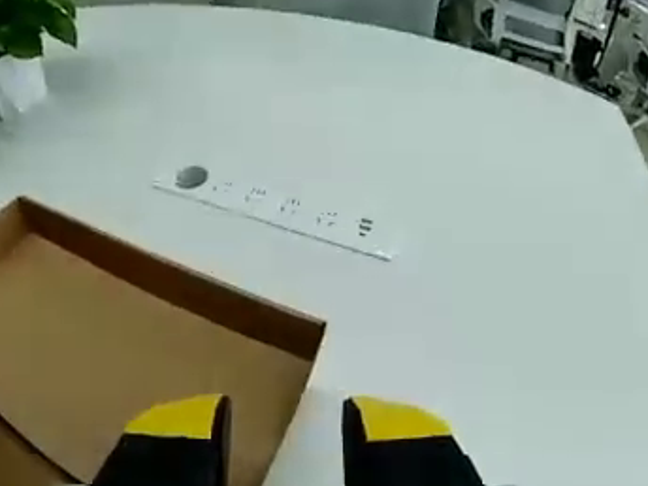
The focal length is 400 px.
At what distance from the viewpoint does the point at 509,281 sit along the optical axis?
390 mm

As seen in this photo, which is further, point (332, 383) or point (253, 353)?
point (332, 383)

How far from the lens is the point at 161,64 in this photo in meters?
0.64

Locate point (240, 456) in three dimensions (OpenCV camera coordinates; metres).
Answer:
(-0.046, 0.129, 0.209)

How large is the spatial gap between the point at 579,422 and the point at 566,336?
9.4 cm

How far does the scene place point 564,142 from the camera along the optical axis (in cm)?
56.9

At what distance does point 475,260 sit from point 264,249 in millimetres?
223

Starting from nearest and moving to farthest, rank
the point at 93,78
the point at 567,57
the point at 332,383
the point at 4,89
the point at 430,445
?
1. the point at 430,445
2. the point at 332,383
3. the point at 4,89
4. the point at 93,78
5. the point at 567,57

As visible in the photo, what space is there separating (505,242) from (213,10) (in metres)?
0.85

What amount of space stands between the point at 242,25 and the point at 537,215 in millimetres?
699

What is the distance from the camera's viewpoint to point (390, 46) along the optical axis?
72.4cm

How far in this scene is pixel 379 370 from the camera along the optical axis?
32.6 centimetres

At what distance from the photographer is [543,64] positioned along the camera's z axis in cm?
195.2

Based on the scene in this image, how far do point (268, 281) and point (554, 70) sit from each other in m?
2.43

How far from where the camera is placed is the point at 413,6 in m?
0.78

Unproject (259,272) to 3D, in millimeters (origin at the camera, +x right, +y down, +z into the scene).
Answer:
(-62, 28, 378)

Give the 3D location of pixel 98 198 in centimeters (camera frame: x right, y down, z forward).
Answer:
(-27.1, -5.2, 42.3)

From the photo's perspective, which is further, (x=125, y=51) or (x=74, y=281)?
(x=125, y=51)

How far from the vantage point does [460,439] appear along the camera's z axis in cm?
28.9

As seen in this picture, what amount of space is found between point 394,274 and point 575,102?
62.3cm

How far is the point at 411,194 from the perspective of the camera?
459 mm

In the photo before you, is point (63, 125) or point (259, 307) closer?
point (259, 307)

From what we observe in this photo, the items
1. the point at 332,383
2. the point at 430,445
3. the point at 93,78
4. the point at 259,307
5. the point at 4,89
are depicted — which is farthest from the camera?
the point at 93,78
